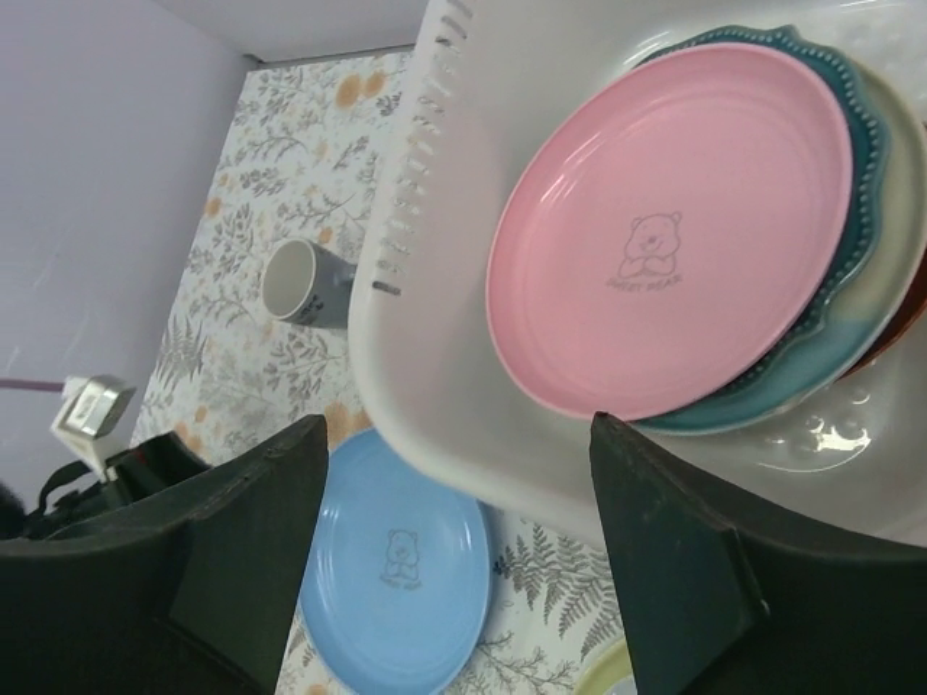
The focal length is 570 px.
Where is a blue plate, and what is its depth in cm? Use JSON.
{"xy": [394, 594], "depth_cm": 43.8}
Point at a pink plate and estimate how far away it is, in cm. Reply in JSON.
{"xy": [668, 235], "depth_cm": 28.4}
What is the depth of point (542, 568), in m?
0.38
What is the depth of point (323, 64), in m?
0.65
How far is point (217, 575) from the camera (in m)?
0.08
